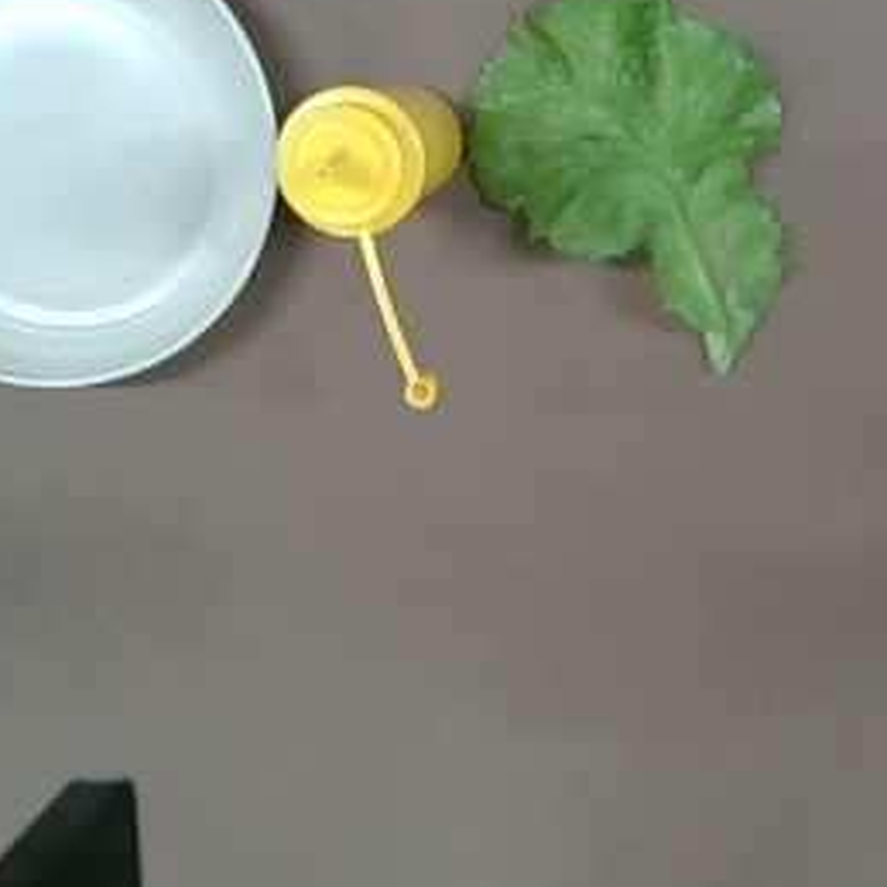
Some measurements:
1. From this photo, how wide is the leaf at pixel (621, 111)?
144mm
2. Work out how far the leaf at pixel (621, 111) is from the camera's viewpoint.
546mm
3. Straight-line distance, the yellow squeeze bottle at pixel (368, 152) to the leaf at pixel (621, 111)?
163mm
